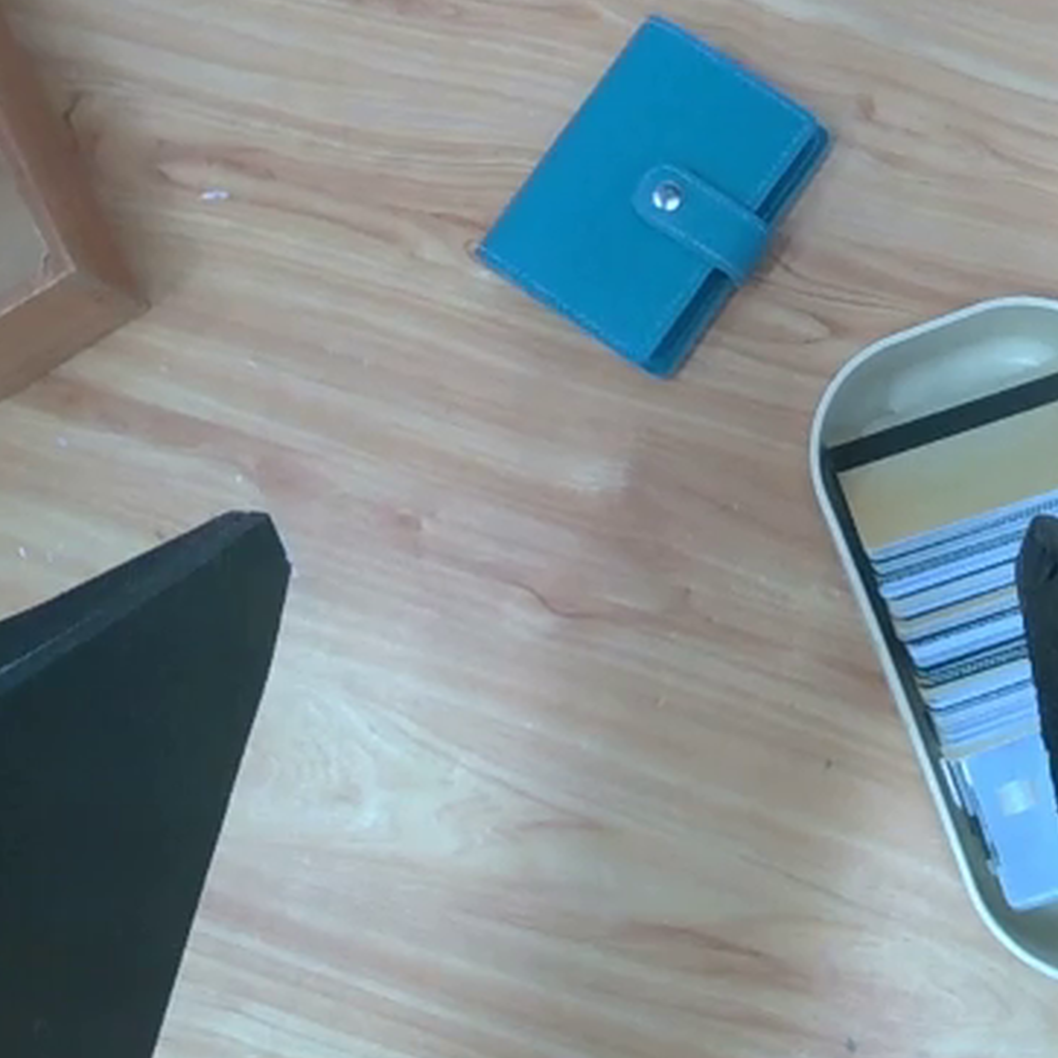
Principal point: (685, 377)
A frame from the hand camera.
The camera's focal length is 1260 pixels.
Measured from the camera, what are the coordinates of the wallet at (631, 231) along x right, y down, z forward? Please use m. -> [-0.018, -0.048, 0.414]
